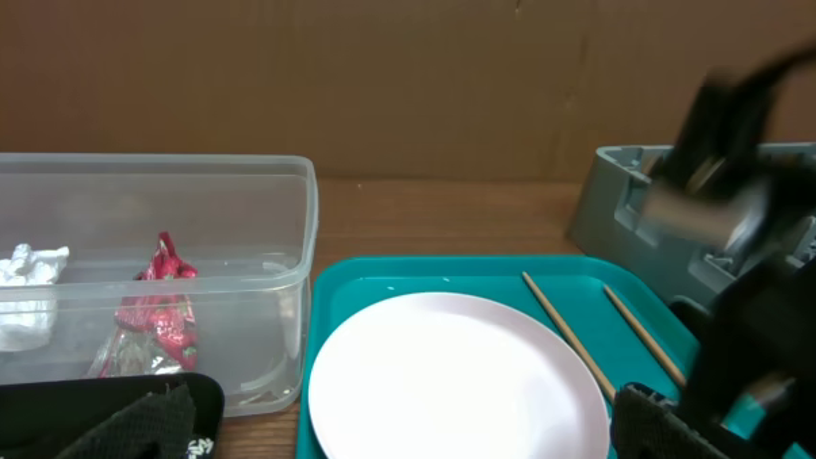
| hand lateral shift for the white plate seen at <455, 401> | 34 millimetres right |
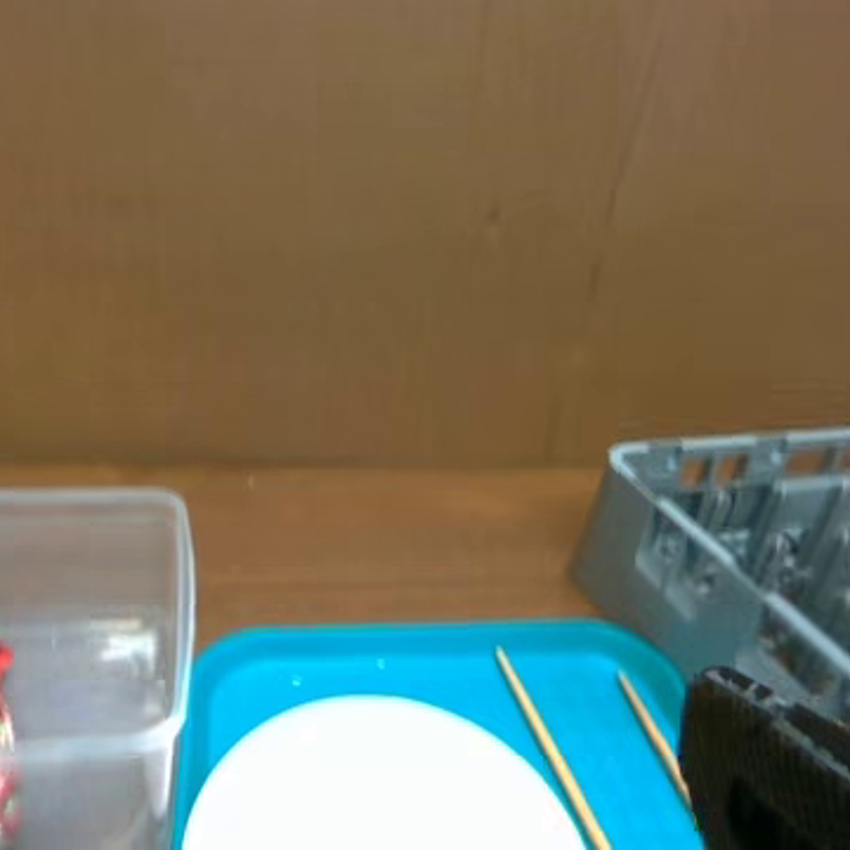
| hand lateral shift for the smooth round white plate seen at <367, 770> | 25 millimetres right |
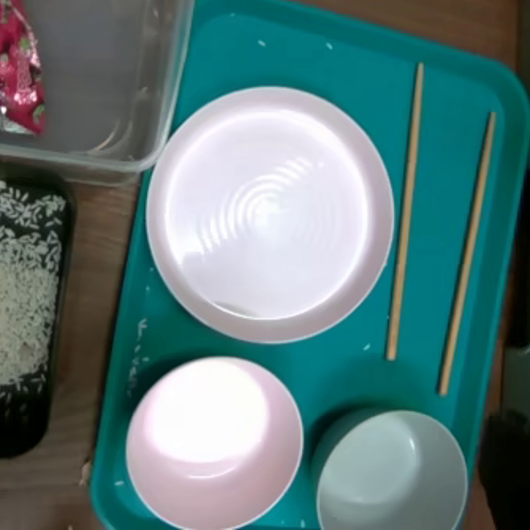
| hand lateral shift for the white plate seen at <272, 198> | 26 millimetres right |
